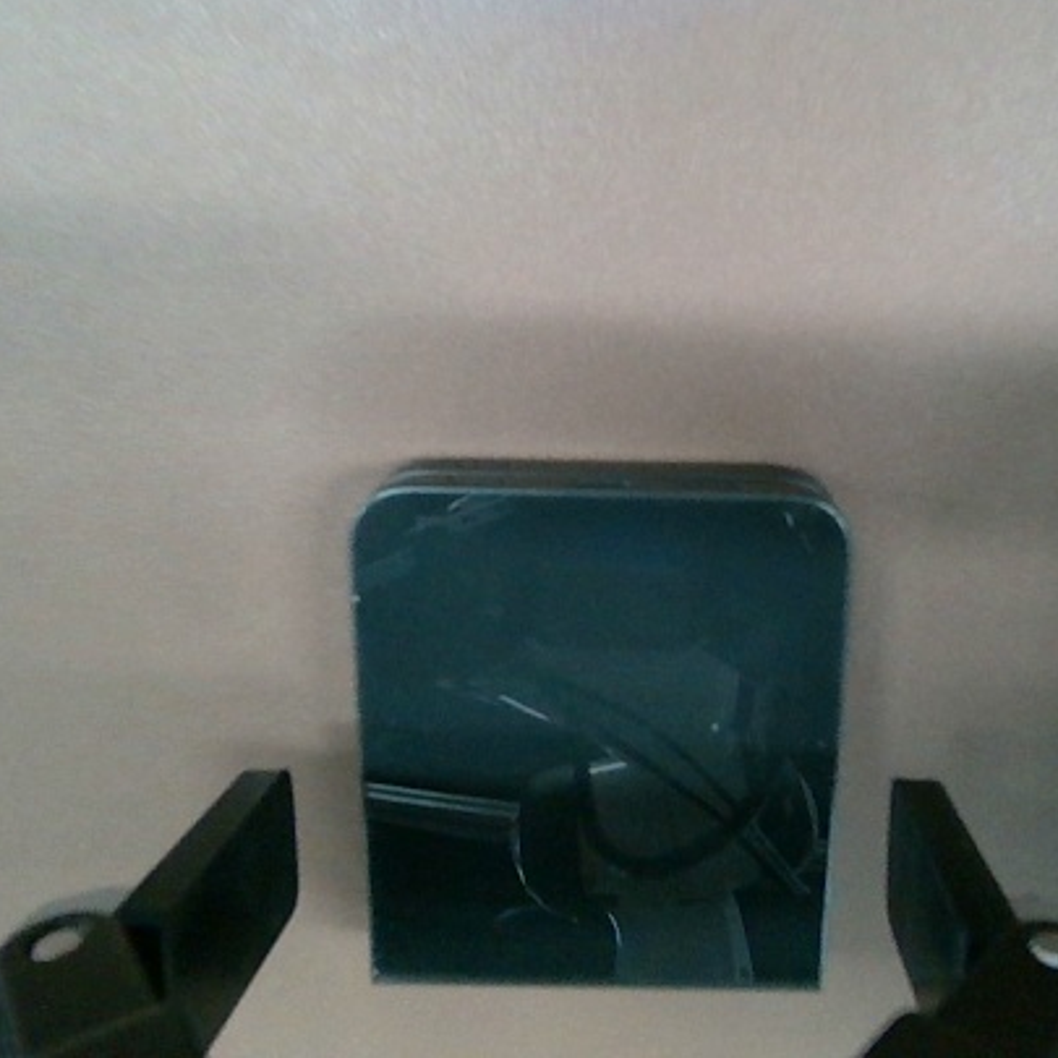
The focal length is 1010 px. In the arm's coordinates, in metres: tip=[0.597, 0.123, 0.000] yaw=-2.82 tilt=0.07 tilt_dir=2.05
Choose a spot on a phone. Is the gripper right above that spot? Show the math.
Phone: at (596, 722)
Going straight down, the gripper lands at: (600, 803)
Gap right in the picture ≈ 0.000 m
Gap up in the picture ≈ 0.019 m
Picture right, in the arm's axes = (cos(yaw), sin(yaw)) = (cos(-2.82), sin(-2.82)) = (-0.949, -0.316)
Picture up, in the arm's axes = (-sin(yaw), cos(yaw)) = (0.316, -0.949)
Move = gap right × picture right + gap up × picture up = 0.000 × (-0.949, -0.316) + 0.019 × (0.316, -0.949) = (0.006, -0.018) m
Goal = tip + move = (0.597, 0.123) + (0.006, -0.018) = (0.603, 0.105) m
Distance to move = √(0.006² + (-0.018)²) = 0.019 m
Lined up (within 0.02 m)? 0.019 < 0.02, so yes
